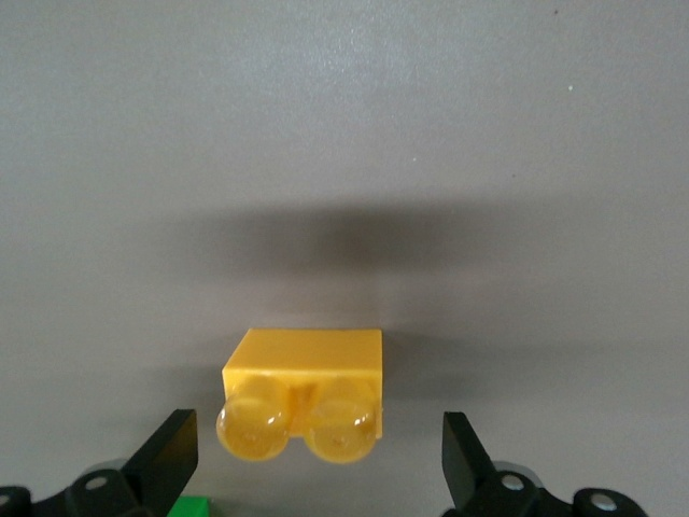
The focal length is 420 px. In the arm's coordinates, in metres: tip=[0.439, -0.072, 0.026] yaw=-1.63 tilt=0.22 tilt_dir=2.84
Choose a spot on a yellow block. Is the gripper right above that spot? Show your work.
Yellow block: at (309, 382)
Going straight down, the gripper lands at: (321, 421)
Error right in the picture ≈ -0.004 m
Error up in the picture ≈ 0.018 m
Picture right, in the arm's axes = (cos(yaw), sin(yaw)) = (cos(-1.63), sin(-1.63)) = (-0.059, -0.998)
Picture up, in the arm's axes = (-sin(yaw), cos(yaw)) = (0.998, -0.059)
Move = error right × picture right + error up × picture up = -0.004 × (-0.059, -0.998) + 0.018 × (0.998, -0.059) = (0.018, 0.003) m
New position = tip + move = (0.439, -0.072) + (0.018, 0.003) = (0.457, -0.069) m
Distance to move = √(0.018² + 0.003²) = 0.018 m
Lined up (within 0.02 m)? 0.018 < 0.02, so yes
